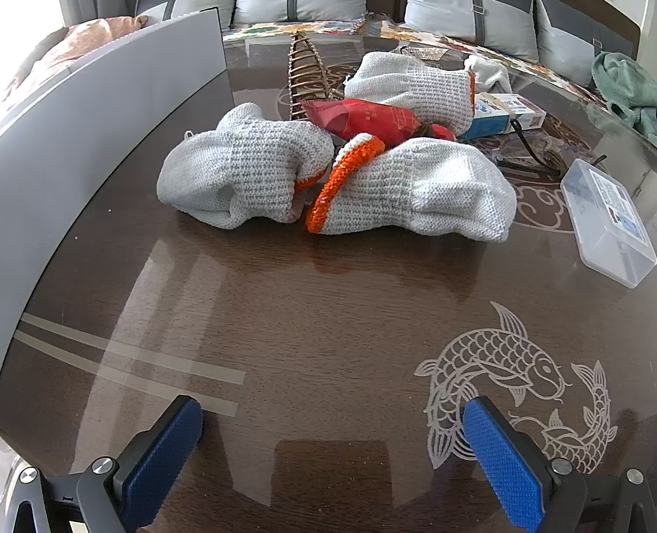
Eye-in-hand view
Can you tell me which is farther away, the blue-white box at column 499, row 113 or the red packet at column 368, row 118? blue-white box
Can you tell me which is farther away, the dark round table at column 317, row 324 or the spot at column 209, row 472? dark round table at column 317, row 324
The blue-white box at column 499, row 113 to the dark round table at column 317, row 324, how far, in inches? 9.6
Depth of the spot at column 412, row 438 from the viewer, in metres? 0.100
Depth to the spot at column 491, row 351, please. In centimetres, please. 12.0
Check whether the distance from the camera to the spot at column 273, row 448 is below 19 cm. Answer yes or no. Yes.
